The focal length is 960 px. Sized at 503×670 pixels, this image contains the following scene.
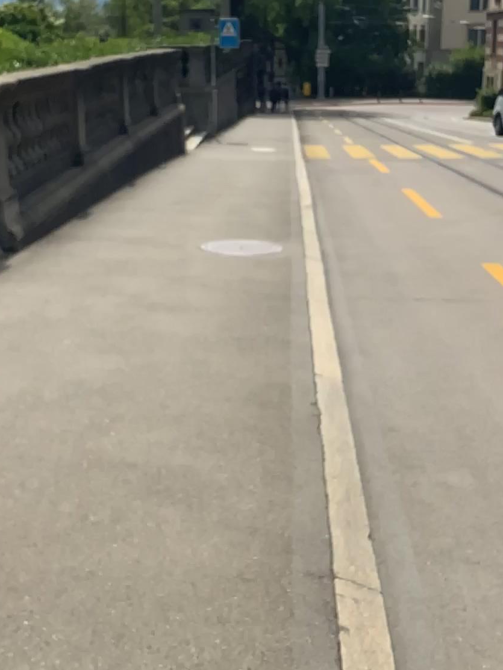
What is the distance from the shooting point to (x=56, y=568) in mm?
2830

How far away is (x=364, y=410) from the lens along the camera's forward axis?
169 inches

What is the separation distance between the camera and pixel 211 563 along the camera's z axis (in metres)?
2.90

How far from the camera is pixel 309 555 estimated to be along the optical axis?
300cm

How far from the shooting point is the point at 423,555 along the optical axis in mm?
3161

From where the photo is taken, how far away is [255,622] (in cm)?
260

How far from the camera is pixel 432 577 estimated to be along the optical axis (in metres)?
3.02

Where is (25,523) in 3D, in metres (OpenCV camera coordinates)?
(-0.72, 0.60, 3.09)

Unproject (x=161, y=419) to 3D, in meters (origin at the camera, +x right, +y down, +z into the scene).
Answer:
(-0.37, 0.35, 4.01)

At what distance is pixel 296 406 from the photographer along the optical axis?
4.28 m

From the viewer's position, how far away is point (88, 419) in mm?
3975
